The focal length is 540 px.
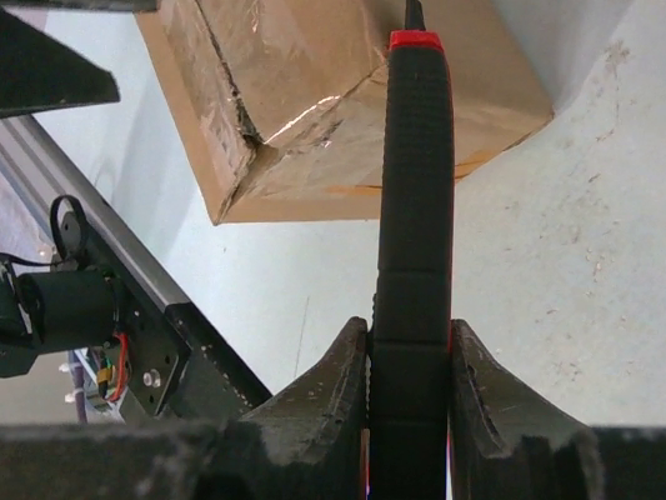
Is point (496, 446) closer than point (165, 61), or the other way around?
point (496, 446)

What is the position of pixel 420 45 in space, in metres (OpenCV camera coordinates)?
(0.021, -0.050, 0.130)

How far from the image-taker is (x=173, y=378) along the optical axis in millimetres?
417

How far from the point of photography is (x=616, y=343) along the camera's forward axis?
21.6 centimetres

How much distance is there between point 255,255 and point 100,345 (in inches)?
6.94

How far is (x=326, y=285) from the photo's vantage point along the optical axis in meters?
0.327

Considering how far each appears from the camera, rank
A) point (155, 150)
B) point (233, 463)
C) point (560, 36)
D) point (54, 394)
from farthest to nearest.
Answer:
point (54, 394)
point (155, 150)
point (560, 36)
point (233, 463)

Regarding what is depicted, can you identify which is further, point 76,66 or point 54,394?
point 54,394

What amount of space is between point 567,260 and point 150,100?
34.6 cm

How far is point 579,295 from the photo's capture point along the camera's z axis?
8.94 inches

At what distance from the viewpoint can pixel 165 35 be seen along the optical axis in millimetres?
208

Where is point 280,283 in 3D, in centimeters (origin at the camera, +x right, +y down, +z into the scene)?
(-3.2, 2.1, 35.3)

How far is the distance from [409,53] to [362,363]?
0.243 feet

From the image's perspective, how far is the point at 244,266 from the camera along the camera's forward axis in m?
0.376

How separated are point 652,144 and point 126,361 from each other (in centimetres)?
40.4

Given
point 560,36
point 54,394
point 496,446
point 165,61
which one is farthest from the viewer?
point 54,394

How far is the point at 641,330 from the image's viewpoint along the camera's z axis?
209mm

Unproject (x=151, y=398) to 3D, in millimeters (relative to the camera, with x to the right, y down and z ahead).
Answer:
(-138, 115, 436)

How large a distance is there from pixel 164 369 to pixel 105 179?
17.8 cm

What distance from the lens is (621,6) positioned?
0.214m

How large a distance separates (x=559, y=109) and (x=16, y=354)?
37.8 cm

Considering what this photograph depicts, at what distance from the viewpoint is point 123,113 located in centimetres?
47.1

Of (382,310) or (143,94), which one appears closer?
(382,310)
